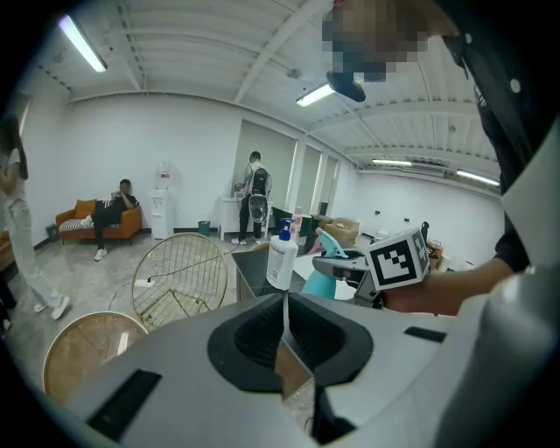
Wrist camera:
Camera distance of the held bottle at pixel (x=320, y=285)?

0.26 metres or so.

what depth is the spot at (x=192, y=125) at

Depth: 1.83 metres.

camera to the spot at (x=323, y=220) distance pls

That's 3.31 metres.

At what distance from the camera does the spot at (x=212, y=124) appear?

Roughly 2.00 metres.

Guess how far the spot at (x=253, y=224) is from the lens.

It's roughly 2.66 metres from the lens.

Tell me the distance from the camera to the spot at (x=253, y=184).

Estimated at 2.09 metres.

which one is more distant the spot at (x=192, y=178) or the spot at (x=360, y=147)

Farther: the spot at (x=360, y=147)

